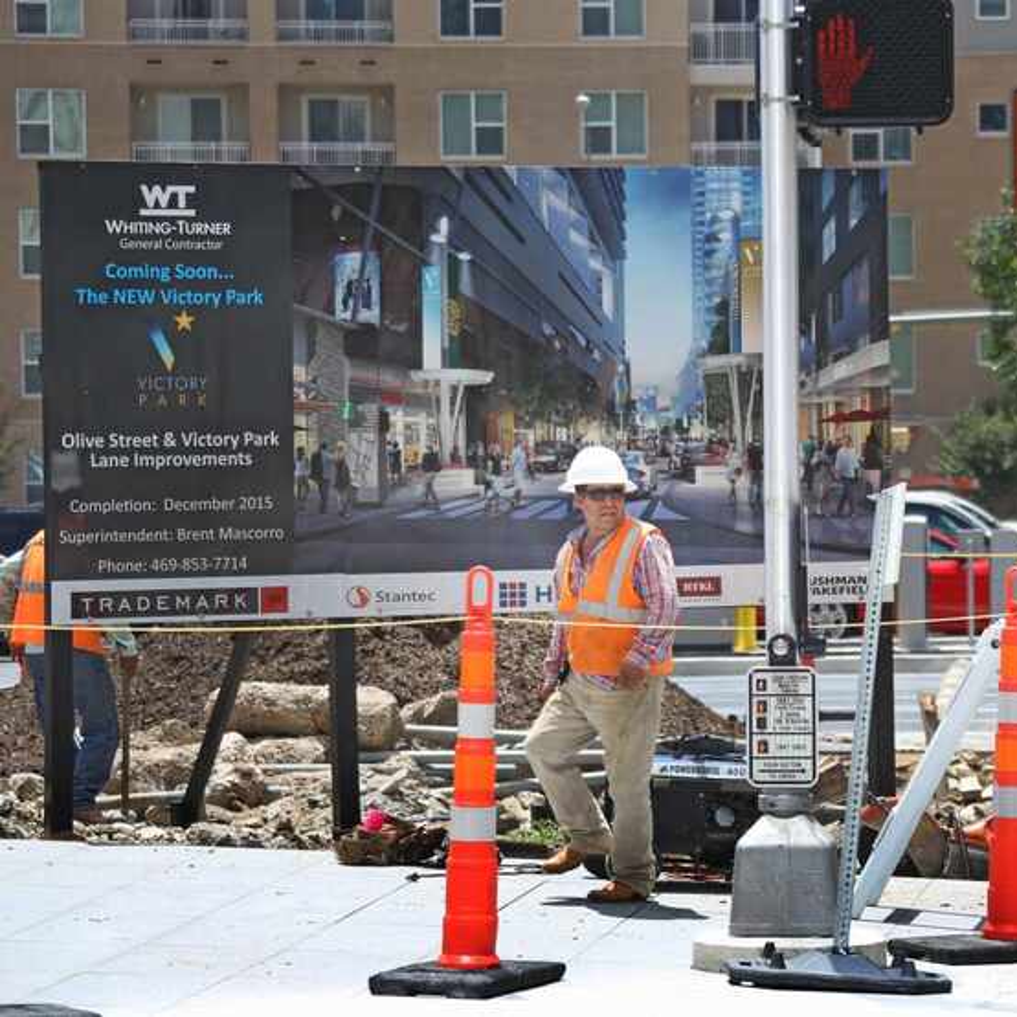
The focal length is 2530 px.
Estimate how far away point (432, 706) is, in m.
16.891
